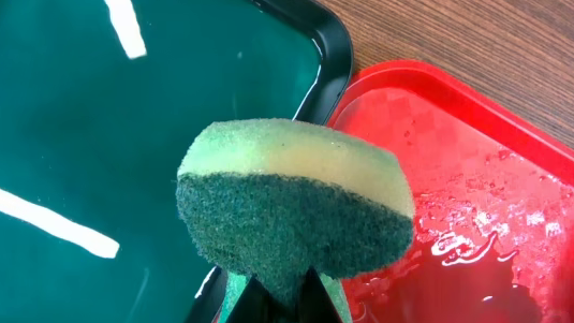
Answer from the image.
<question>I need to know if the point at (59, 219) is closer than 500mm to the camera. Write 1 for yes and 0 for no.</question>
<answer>1</answer>
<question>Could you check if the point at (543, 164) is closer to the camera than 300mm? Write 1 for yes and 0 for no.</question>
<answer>1</answer>
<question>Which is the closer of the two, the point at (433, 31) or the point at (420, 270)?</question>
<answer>point at (433, 31)</answer>
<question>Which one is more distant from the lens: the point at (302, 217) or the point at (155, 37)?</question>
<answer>point at (155, 37)</answer>
